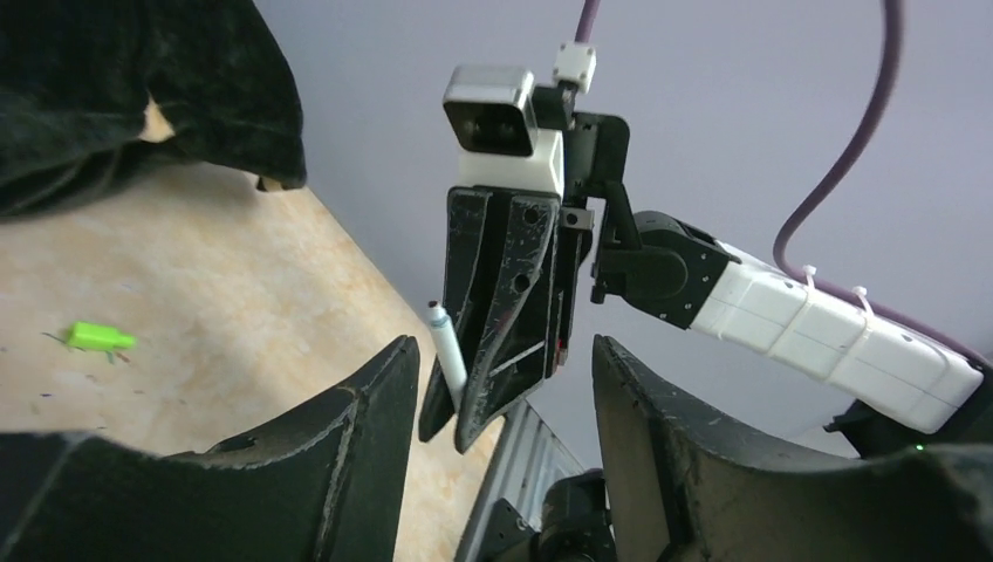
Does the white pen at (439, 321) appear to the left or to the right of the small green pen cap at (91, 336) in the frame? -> right
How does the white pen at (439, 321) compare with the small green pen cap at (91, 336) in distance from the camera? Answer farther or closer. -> closer
